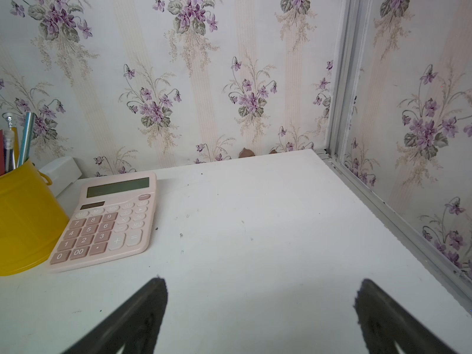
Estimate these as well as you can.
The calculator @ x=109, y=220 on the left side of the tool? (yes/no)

yes

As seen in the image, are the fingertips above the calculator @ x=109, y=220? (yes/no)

No.

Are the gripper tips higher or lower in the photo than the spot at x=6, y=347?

Higher.

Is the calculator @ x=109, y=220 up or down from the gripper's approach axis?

Down.

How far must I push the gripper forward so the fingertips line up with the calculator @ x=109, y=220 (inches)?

Approx. 6.8 in.

